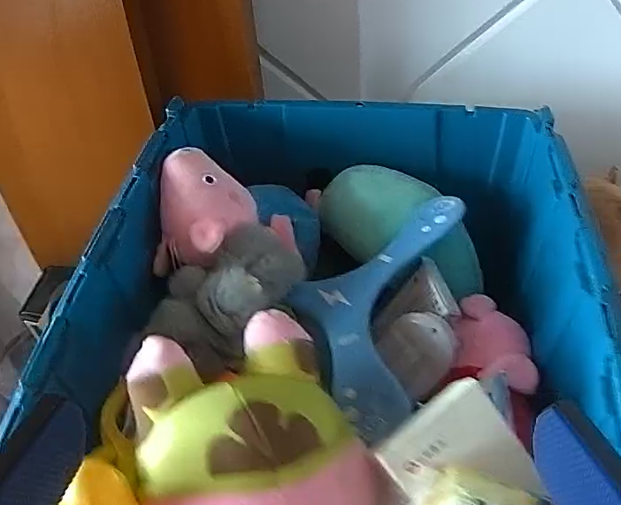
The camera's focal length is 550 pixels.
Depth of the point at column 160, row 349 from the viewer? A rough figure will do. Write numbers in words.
Three hundred thirty-eight millimetres.
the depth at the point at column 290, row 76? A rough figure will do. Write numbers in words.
Seven hundred forty-six millimetres.
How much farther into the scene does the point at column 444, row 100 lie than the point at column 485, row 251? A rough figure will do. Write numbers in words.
One hundred twenty millimetres.
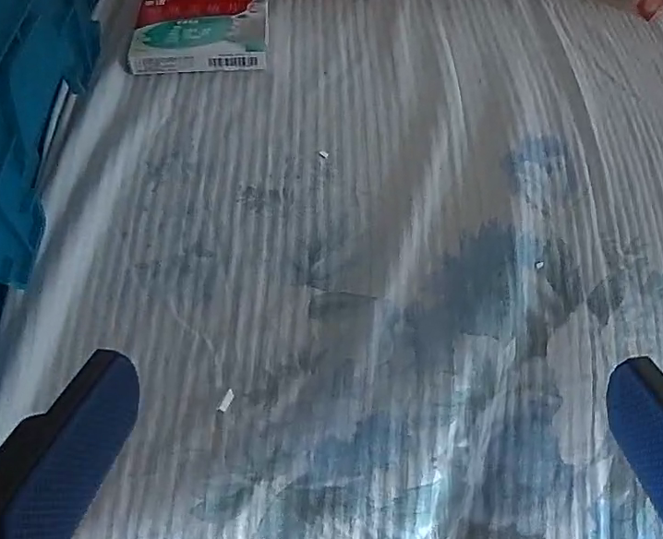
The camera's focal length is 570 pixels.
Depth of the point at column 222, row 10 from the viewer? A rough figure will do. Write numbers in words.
Four hundred seven millimetres.
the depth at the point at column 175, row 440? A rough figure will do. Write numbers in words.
Two hundred eighty-nine millimetres.
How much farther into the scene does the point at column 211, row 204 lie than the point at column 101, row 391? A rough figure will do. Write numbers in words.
Two hundred fifty-three millimetres.
